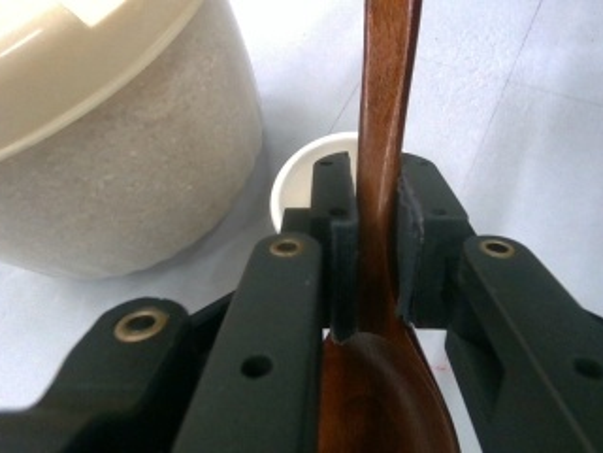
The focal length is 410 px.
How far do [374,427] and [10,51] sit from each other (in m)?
0.126

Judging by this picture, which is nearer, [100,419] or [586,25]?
[100,419]

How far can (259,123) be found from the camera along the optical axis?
23.6cm

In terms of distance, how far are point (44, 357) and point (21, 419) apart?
222 millimetres

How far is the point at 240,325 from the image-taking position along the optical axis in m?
0.062

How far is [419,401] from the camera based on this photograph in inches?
3.63

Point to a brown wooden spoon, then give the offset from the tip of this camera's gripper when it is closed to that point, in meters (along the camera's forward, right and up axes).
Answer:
(385, 123), offset (-0.018, 0.003, 0.018)

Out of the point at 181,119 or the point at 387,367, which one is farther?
the point at 181,119

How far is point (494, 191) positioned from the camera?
225mm

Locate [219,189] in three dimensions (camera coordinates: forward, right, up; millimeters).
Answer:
(212, -41, 19)

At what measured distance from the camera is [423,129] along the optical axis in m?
0.253

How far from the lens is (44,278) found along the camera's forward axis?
25.8cm

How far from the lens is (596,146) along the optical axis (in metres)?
0.225

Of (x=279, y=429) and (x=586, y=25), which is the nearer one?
(x=279, y=429)

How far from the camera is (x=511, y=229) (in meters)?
0.213

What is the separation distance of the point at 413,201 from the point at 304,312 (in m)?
0.039

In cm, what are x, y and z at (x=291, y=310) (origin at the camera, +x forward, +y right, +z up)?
(6.4, -0.1, -1.3)

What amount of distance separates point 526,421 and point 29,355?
260 mm
